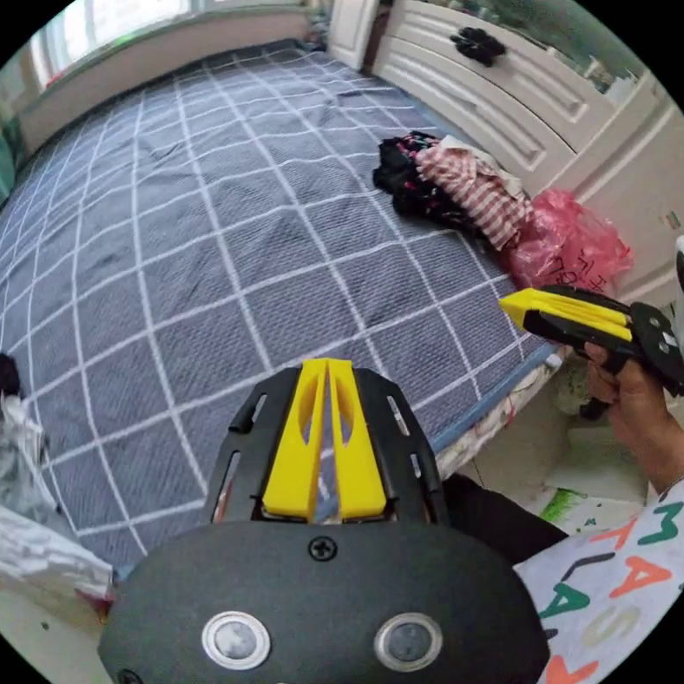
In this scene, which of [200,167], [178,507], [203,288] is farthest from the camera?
[200,167]

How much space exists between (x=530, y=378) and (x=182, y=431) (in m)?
0.736

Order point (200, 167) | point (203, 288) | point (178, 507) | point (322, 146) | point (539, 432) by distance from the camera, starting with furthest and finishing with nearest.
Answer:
point (539, 432), point (322, 146), point (200, 167), point (203, 288), point (178, 507)

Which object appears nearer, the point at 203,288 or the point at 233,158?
the point at 203,288

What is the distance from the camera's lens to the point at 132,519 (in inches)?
9.40

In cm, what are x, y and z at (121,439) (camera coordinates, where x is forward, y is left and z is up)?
(28.2, 37.0, -15.8)

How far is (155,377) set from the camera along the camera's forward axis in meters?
0.328

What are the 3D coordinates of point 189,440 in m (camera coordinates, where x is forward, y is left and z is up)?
(0.315, 0.239, -0.152)

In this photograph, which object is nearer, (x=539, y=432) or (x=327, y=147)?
(x=327, y=147)

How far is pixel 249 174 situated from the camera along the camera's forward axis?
1.555 feet

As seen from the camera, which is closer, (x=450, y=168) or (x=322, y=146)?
(x=450, y=168)

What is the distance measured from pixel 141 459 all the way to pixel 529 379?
815 millimetres

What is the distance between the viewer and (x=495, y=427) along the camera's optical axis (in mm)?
441

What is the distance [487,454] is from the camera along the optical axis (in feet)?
3.000

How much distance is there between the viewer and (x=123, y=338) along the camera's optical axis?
328mm

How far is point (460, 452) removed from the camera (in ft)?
1.343

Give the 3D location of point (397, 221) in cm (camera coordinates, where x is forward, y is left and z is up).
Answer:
(50.7, -12.7, 27.0)

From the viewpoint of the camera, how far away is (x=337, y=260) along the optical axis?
45.2cm

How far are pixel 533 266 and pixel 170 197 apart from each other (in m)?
0.872

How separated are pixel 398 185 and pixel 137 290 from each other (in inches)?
23.37

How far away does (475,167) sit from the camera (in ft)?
1.555

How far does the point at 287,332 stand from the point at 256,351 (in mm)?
61

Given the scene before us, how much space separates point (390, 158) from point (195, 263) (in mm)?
526
